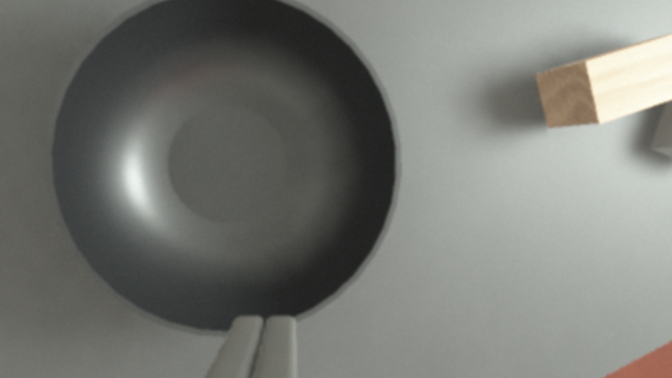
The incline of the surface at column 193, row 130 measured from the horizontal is 0 deg.
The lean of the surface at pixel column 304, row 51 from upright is 32 deg.
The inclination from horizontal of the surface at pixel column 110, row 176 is 46 deg.
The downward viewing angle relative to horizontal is 75 deg.
